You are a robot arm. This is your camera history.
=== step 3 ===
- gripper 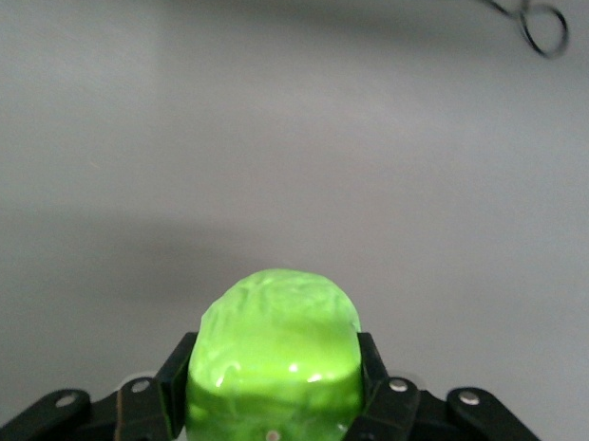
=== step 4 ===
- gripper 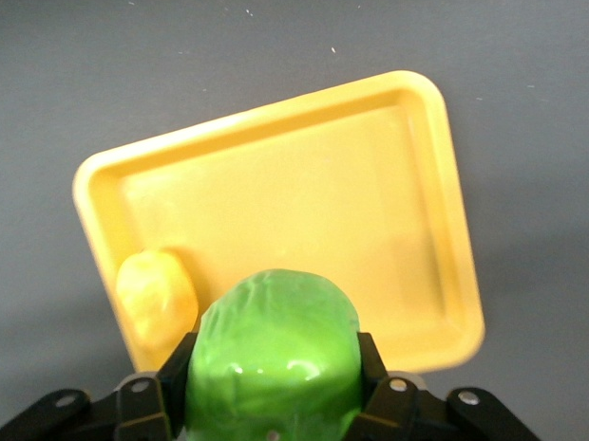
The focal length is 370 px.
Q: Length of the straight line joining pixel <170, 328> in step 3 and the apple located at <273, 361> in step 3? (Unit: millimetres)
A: 477 millimeters.
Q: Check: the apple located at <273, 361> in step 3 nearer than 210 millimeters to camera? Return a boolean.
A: True
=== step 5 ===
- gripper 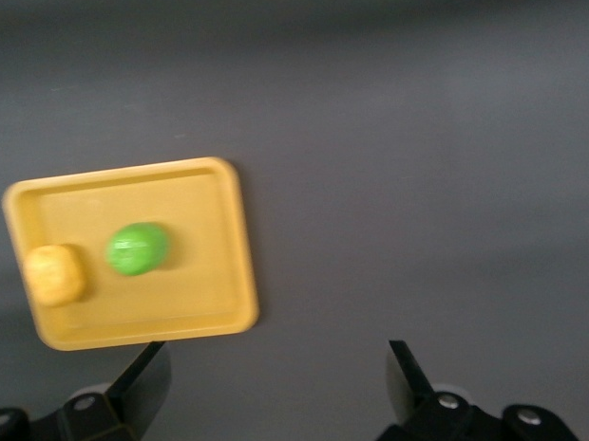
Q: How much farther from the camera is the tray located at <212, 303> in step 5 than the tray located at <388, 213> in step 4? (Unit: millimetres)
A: 234 millimeters.
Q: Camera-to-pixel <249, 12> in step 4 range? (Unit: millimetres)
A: 315 millimeters.
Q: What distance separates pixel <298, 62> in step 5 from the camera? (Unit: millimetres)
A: 512 millimeters.
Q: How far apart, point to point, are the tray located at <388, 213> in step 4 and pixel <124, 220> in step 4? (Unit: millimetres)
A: 250 millimeters.
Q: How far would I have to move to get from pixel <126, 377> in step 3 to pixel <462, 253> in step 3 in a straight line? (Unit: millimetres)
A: 536 millimeters.
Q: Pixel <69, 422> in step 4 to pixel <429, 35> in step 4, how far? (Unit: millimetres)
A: 346 millimeters.
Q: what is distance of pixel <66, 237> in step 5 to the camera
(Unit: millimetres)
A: 552 millimeters.
